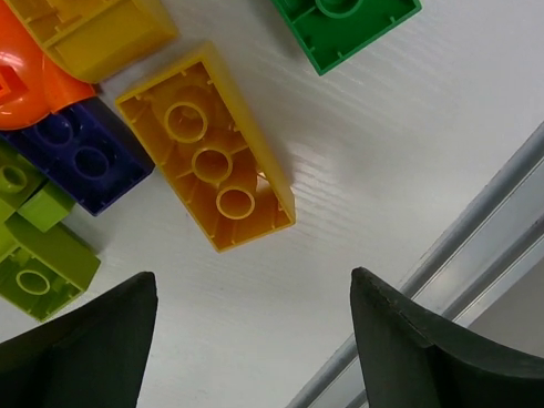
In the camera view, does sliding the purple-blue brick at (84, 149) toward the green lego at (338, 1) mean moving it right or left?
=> right
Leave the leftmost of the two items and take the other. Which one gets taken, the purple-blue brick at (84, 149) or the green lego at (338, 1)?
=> the green lego
